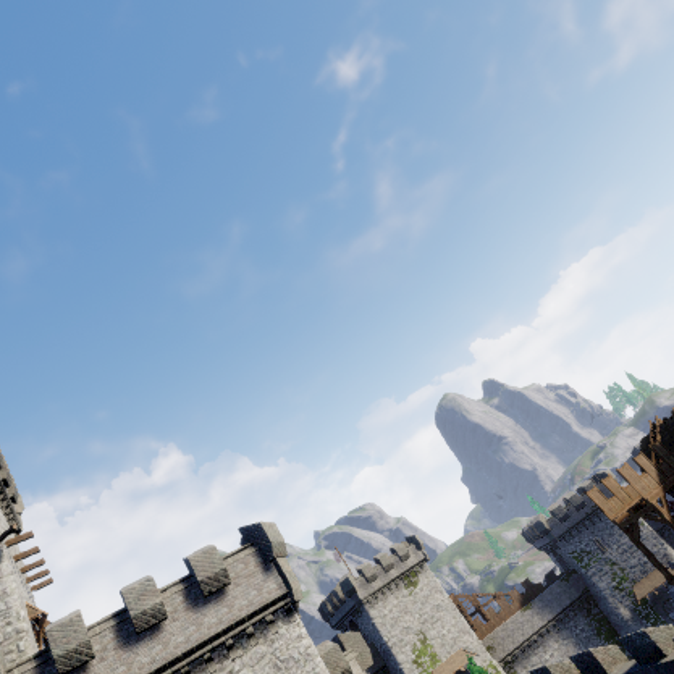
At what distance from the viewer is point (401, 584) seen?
58127 millimetres

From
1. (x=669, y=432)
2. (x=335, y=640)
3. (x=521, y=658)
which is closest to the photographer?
(x=335, y=640)

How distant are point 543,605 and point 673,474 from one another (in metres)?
36.1

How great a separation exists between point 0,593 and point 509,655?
54.2 m

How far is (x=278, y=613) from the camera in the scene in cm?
2302

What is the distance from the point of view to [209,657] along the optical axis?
2088 centimetres

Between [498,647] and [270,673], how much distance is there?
47.2 metres

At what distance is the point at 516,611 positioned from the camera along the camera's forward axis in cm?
6084

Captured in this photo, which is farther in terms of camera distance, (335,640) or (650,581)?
(650,581)

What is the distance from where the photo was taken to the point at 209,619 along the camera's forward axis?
21.7 meters

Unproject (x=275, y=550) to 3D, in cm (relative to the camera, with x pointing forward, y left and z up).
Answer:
(2417, 303, -1030)

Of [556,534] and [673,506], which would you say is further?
[556,534]

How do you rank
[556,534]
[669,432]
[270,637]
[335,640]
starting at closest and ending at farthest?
[270,637]
[335,640]
[669,432]
[556,534]

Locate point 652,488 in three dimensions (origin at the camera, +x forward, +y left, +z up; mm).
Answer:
(31911, -19011, -9365)

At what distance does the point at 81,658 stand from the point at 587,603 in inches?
2408

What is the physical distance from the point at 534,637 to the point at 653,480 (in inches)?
1455

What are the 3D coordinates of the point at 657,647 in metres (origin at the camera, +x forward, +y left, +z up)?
(17.39, -10.68, -10.49)

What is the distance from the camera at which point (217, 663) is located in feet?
69.0

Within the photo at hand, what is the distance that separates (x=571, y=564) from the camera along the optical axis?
63.9m

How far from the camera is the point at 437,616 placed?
186ft

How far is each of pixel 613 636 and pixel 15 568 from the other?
63.2 meters

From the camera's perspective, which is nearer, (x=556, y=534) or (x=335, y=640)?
(x=335, y=640)

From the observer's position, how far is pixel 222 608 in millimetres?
22139
